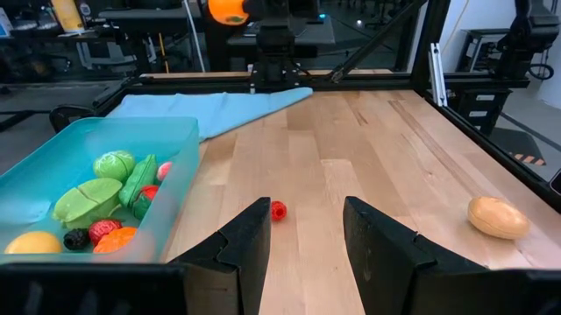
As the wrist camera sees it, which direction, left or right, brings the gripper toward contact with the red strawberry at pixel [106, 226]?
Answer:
left
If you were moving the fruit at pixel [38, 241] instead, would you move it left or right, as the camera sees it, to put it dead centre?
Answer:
right
